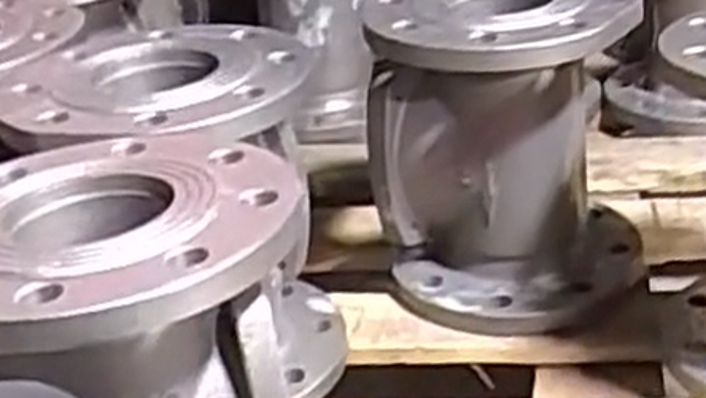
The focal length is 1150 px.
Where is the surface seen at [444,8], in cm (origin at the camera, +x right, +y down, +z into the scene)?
(6.4, -13.4, 80.6)

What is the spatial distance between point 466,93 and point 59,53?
0.279m

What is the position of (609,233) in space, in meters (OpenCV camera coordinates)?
(0.200, 0.027, 0.888)

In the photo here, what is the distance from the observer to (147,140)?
63.8 centimetres

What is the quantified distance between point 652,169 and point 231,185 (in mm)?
573

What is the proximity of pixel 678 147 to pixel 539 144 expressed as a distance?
0.306m

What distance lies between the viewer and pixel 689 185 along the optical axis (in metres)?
1.009

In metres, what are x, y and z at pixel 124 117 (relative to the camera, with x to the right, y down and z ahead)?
(-0.130, -0.047, 0.669)

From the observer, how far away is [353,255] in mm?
959

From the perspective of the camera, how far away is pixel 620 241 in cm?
87.6

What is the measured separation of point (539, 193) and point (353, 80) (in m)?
0.420

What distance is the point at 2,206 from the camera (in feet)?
1.861

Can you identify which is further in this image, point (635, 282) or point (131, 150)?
point (635, 282)

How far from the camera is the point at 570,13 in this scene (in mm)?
757

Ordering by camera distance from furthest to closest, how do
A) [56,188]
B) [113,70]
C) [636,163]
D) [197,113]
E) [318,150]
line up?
[318,150], [636,163], [113,70], [197,113], [56,188]

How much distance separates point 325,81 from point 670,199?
1.251 ft

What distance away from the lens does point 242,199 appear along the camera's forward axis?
55.4 centimetres

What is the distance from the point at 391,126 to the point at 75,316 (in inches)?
15.44

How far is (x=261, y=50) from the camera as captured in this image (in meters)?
0.766

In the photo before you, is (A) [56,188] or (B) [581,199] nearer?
(A) [56,188]

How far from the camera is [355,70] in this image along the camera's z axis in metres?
1.191

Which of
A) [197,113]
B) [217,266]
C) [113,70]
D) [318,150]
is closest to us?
[217,266]

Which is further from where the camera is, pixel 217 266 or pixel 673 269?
pixel 673 269
